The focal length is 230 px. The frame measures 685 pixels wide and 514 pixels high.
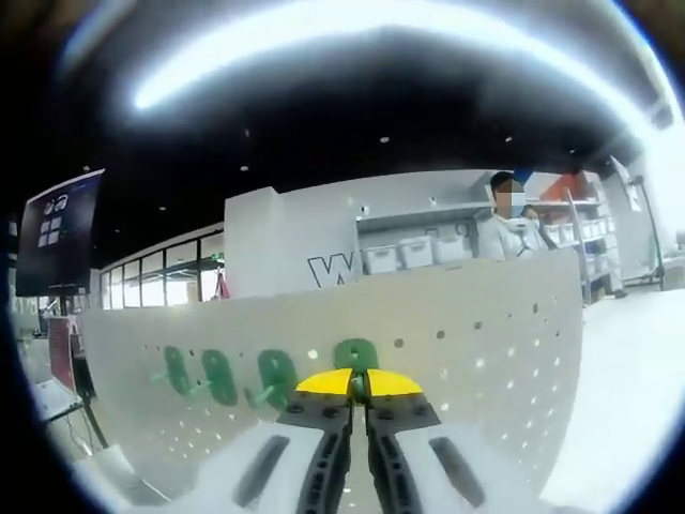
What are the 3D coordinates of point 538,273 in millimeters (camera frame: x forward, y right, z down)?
(140, 149, 8)

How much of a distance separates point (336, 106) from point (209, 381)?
2.164m

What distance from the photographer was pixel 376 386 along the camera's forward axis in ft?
0.413

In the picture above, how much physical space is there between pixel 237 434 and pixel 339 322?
129mm

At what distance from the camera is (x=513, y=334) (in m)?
0.154

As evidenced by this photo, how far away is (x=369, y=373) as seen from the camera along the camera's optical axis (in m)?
0.130

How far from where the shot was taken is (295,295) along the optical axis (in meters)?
0.132

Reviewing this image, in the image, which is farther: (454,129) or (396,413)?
(454,129)

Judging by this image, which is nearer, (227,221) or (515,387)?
(515,387)

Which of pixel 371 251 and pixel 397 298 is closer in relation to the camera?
pixel 397 298

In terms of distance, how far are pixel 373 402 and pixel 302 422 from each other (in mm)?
43

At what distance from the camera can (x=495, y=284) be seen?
130 millimetres

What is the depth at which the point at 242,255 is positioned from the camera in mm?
2580

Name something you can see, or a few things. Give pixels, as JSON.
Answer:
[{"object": "dark screen", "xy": [59, 230]}]

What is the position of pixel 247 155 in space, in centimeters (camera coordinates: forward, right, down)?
(207.1, -117.7, -117.4)

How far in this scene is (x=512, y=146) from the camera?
2.225 meters

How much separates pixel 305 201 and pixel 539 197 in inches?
141.20

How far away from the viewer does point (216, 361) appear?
0.421ft
